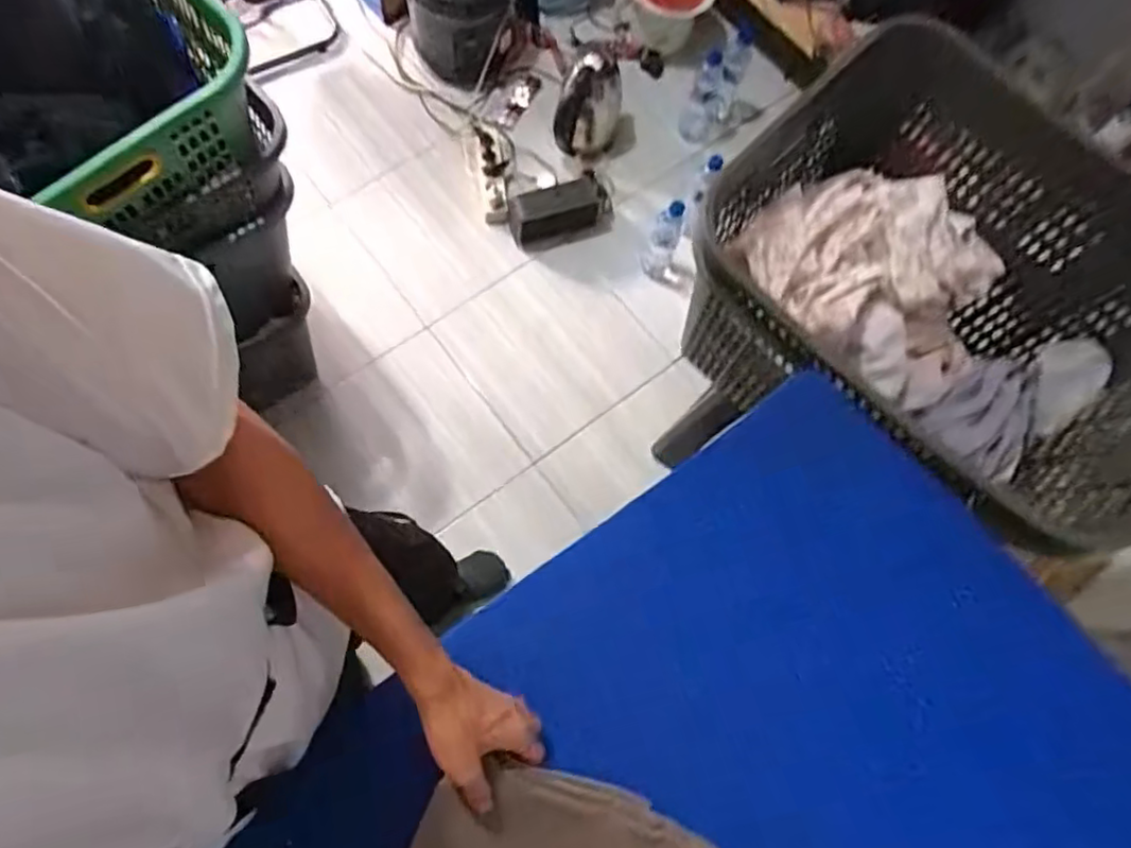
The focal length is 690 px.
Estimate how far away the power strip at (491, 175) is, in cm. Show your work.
Opposite edges: (488, 127), (502, 226)
Real span ≈ 23.4 cm
Span in the image = √((502 - 488)² + (226 - 127)²) = 100 px
Distance from the camera = focal length × real span / span in the image = 690 × 23.4 / 100 = 161.5 cm
